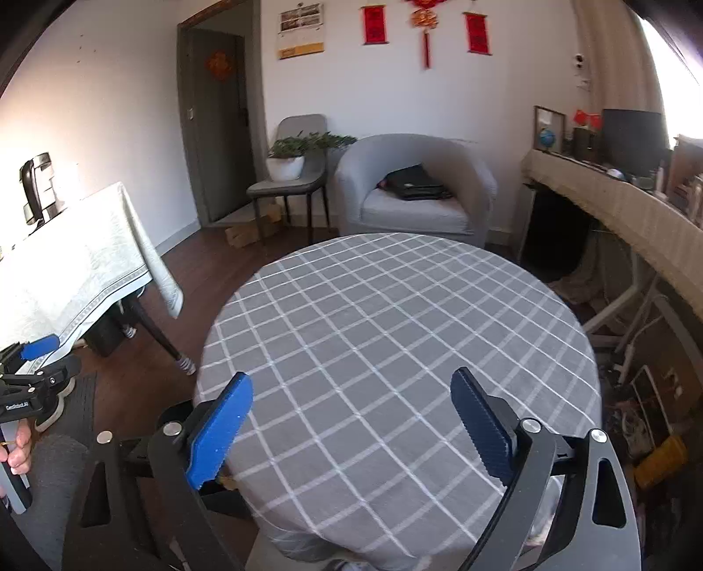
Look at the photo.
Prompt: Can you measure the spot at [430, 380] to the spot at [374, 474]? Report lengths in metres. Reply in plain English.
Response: My estimate is 0.10 metres.

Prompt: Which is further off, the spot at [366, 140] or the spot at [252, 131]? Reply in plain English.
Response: The more distant is the spot at [252, 131].

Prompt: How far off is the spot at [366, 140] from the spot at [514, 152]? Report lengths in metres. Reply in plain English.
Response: Around 0.94 metres, point to point.

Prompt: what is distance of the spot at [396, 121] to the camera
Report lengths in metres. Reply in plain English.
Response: Somewhere near 1.38 metres.

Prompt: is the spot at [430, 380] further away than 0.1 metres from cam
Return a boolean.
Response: true

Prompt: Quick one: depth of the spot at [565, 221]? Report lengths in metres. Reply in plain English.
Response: Close to 1.15 metres.

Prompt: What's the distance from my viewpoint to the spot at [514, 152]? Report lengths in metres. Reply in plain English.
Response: It's roughly 1.28 metres from the lens.

